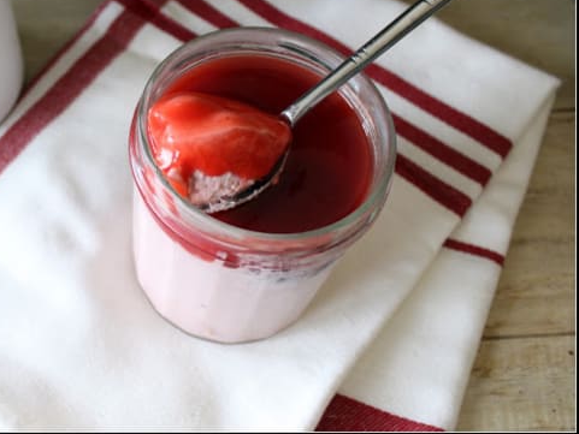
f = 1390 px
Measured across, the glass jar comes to 7.1 cm.
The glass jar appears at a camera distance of 40.1 cm.
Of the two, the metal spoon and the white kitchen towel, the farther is the white kitchen towel.
